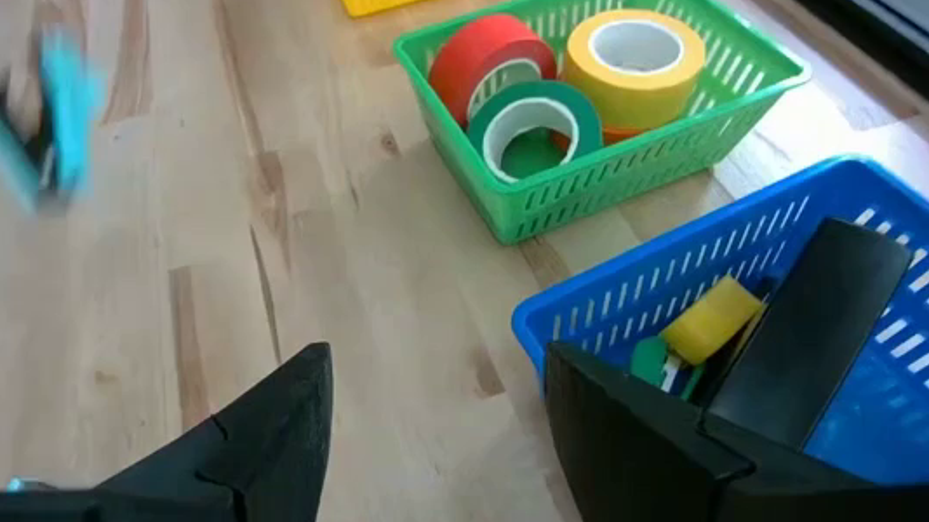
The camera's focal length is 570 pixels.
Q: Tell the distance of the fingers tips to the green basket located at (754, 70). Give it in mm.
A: 239
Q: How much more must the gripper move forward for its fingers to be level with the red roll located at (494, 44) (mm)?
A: 182
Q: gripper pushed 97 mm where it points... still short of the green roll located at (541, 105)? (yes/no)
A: Yes
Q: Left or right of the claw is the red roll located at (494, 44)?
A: right
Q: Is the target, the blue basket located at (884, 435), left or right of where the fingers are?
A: right
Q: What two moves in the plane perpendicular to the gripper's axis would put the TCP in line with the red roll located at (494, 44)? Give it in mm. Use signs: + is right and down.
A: [34, -64]
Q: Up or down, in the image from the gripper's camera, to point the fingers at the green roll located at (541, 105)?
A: up
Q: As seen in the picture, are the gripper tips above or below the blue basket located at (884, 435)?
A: Above
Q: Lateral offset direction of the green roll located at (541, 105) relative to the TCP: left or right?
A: right
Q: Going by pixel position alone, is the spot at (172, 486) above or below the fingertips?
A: Below
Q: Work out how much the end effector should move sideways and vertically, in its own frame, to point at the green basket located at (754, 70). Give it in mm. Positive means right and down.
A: [152, -54]
